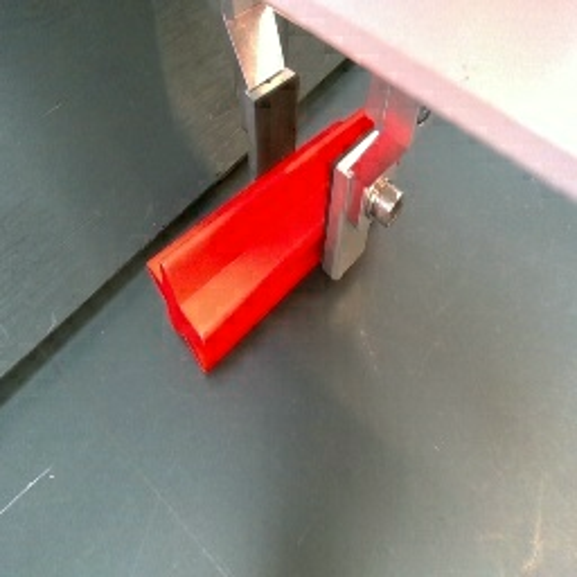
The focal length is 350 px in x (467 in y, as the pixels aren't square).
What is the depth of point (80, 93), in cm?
13.7
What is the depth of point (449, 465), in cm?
10.9
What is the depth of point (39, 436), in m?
0.116
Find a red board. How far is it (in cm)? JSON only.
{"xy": [224, 276], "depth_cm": 12.3}
